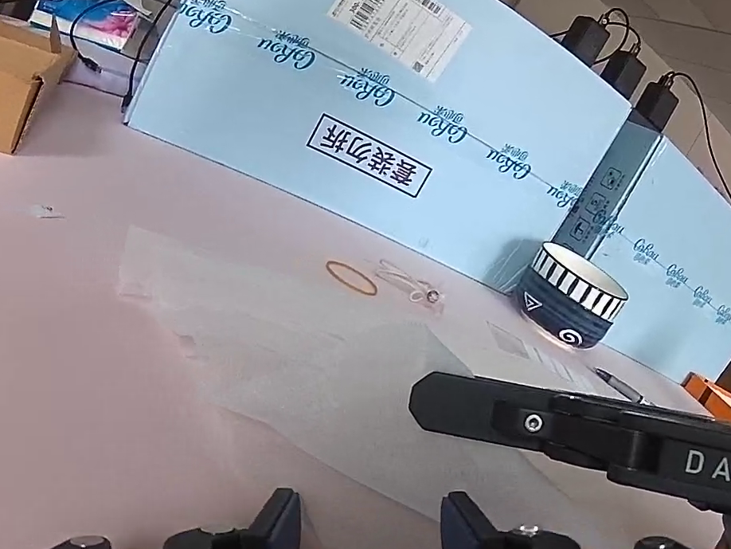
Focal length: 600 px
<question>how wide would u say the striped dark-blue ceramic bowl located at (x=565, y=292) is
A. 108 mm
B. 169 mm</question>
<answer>A. 108 mm</answer>
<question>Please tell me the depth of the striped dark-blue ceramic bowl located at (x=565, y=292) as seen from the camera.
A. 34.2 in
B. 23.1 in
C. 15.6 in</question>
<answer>B. 23.1 in</answer>
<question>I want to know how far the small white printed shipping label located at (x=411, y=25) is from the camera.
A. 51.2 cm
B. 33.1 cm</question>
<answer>A. 51.2 cm</answer>
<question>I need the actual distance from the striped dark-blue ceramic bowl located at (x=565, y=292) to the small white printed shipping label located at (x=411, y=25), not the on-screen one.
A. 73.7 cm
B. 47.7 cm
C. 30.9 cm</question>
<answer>C. 30.9 cm</answer>
